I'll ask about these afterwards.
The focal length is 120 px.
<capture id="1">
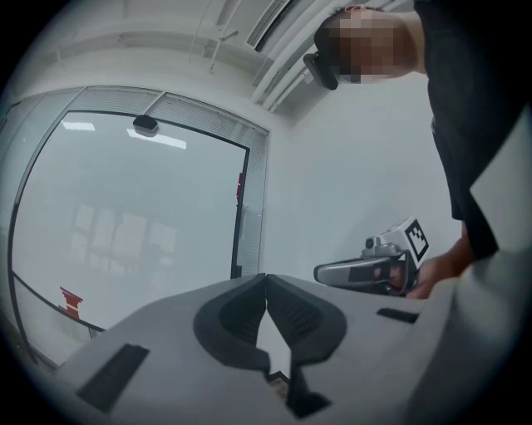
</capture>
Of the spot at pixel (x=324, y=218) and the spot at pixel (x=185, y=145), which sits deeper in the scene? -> spot at pixel (x=324, y=218)
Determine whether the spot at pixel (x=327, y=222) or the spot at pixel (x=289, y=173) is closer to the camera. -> spot at pixel (x=327, y=222)
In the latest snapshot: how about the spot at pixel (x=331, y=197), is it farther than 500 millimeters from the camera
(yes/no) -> yes
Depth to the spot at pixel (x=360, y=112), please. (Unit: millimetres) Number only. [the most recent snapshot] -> 675
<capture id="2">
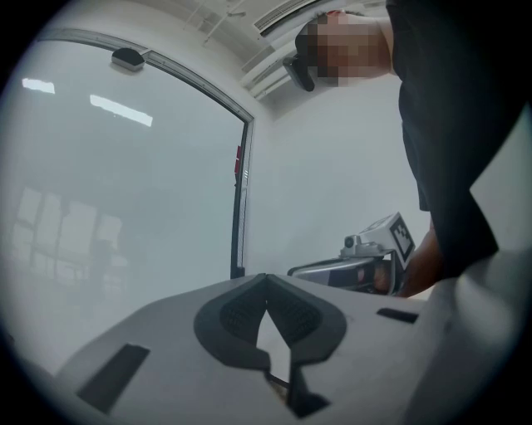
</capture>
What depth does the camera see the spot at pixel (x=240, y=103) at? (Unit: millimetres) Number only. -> 910
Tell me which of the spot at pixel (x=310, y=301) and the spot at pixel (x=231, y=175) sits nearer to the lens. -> spot at pixel (x=310, y=301)
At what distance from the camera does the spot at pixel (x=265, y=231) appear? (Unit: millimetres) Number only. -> 861
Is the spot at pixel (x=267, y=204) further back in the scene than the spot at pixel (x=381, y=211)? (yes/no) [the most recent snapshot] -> yes
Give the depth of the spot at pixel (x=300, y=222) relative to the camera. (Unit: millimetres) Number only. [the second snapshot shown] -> 843
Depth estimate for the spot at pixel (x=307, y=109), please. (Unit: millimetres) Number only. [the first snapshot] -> 1193
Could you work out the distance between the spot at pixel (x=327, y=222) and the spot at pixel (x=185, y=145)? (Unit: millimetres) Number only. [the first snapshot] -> 903
